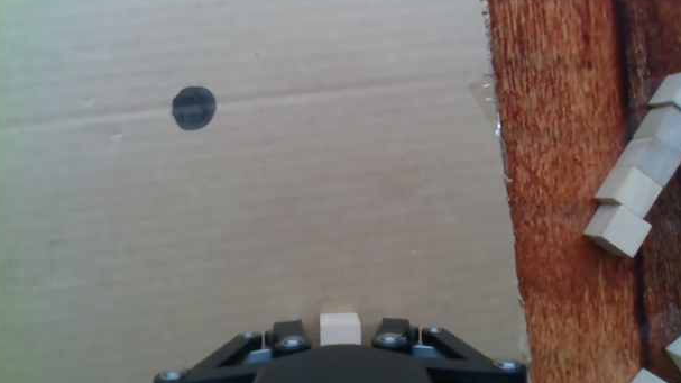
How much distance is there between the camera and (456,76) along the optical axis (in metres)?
0.27

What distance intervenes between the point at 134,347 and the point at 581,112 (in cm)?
26.5

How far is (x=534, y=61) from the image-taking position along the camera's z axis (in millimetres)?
273

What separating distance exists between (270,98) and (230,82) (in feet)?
0.07

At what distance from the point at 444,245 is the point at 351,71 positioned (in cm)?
10.3

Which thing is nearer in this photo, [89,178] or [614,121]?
[89,178]

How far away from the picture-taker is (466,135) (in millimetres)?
266

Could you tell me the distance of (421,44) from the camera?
263mm

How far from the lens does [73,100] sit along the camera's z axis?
0.25 meters

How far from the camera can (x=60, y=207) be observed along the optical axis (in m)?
0.26

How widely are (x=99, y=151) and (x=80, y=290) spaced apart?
7.0 cm

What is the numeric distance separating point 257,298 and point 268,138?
0.268ft

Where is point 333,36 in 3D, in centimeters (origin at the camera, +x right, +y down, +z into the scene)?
(-0.3, -7.9, 25.9)

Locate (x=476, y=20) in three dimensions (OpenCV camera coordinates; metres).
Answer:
(0.072, -0.090, 0.266)

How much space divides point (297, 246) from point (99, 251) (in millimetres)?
98

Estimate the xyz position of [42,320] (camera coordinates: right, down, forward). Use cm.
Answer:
(-14.8, 6.4, 25.6)

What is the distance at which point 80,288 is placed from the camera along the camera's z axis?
0.26 metres

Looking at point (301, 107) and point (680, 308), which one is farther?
point (680, 308)

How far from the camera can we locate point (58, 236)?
25.5 centimetres

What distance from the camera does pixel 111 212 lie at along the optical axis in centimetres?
25.6
